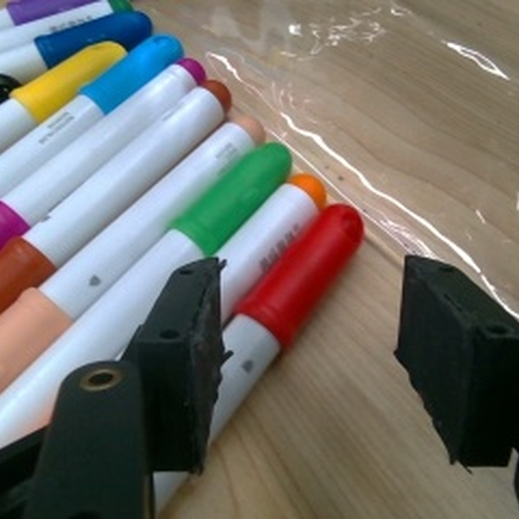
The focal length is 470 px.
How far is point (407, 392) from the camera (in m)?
0.124
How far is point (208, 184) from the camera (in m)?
0.148
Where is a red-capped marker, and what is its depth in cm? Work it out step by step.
Location: (275, 308)
Edge pixels: (249, 297), (295, 334)
Apparent size = sqrt((295 - 249)^2 + (334 - 297)^2) = 59 px
Actual size ≈ 1.6 cm
Distance = focal length * actual size / apparent size = 470 * 1.6 / 59 = 12.7 cm
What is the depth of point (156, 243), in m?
0.137
